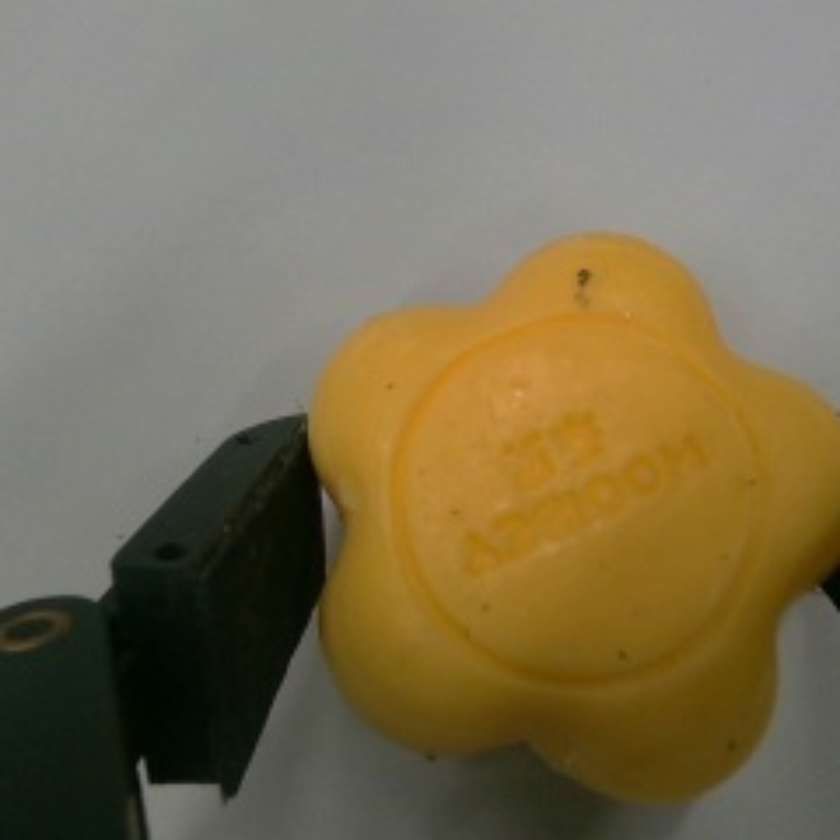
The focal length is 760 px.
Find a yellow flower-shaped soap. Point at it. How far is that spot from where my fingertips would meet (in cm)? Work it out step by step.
Where the fingertips would meet: pixel (555, 470), depth ≈ 11.4 cm
Yellow flower-shaped soap: pixel (589, 481), depth ≈ 6.7 cm
Forward = object depth − fingertip depth = 6.7 − 11.4 = -4.7 cm
Right of the fingertips ≈ -0.1 cm
Down from the fingertips ≈ -0.2 cm
Distance = √(forward² + right² + down²) = √((-4.7)² + (-0.1)² + (-0.2)²) = 4.7 cm
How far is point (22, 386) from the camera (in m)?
0.122
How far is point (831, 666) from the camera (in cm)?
10.7
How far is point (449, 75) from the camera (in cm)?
13.2
